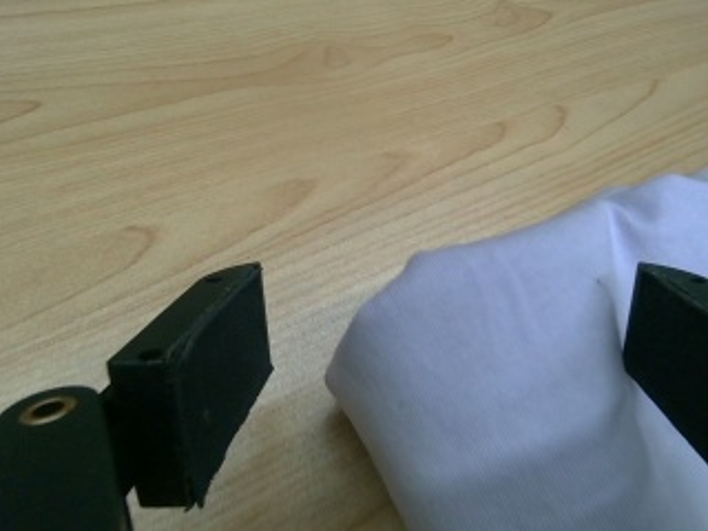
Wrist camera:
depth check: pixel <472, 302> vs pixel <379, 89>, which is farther Pixel <379, 89>.
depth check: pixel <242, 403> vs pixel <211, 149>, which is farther Pixel <211, 149>.
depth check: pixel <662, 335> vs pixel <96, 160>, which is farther Pixel <96, 160>.
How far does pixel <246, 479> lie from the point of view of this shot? 112 mm.
